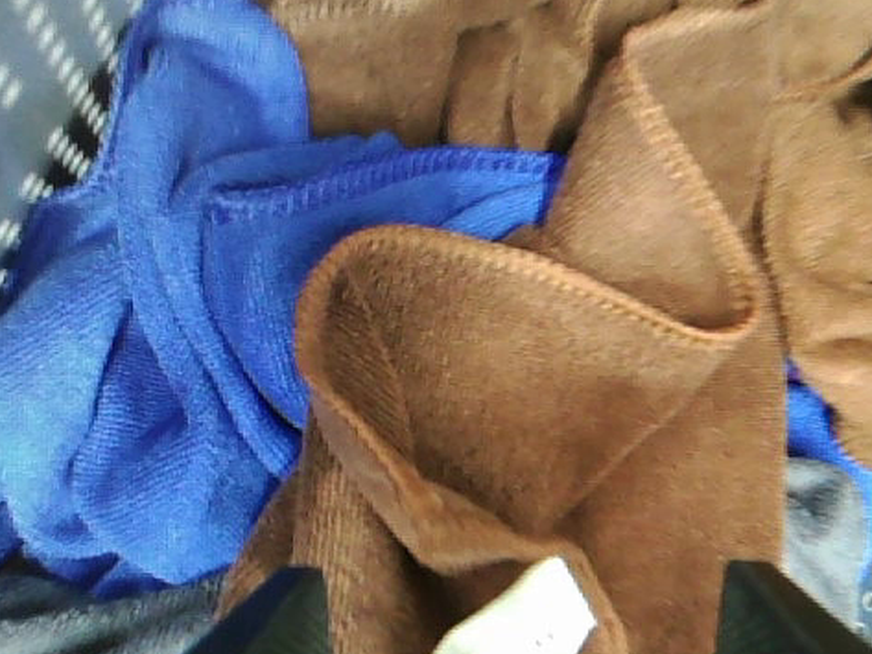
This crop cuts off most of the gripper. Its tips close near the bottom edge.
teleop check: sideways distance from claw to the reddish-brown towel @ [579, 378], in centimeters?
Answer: 1.4 centimeters right
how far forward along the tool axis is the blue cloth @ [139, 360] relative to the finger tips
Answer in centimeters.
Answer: 7.9 centimeters
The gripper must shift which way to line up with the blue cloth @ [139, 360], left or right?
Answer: Left
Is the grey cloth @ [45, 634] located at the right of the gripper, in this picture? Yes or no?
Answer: No
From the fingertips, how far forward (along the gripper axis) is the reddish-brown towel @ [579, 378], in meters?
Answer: 0.083 meters
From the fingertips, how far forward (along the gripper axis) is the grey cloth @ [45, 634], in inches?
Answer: 1.9 inches
